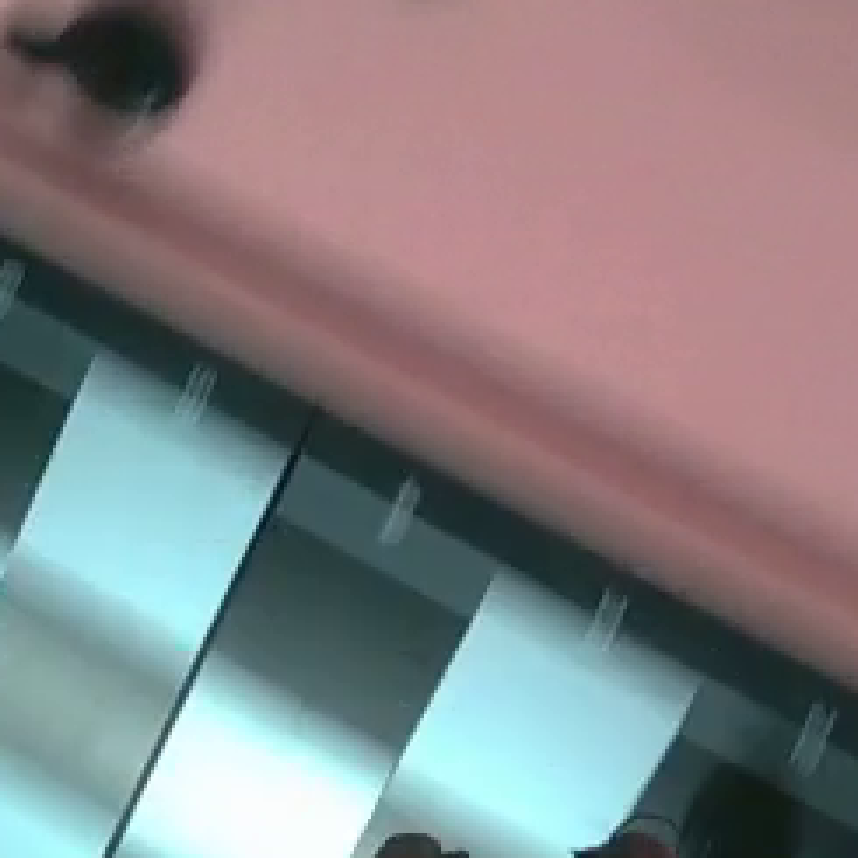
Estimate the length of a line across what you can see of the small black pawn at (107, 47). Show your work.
True size ≈ 1.5 cm
Opposite edges: (81, 88), (138, 0)
Apparent size = √((138 - 81)² + (88 - 0)²) = 105 px
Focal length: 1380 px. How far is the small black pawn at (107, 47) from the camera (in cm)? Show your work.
Depth = focal length · true size / apparent size = 1380 · 1.5 / 105 = 19.7 cm
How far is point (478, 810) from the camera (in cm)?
19.5
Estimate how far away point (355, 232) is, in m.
0.195
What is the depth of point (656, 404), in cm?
19.2
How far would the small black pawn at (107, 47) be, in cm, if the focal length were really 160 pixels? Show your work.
Depth = focal length · true size / apparent size = 160 · 1.5 / 105 = 2.3 cm
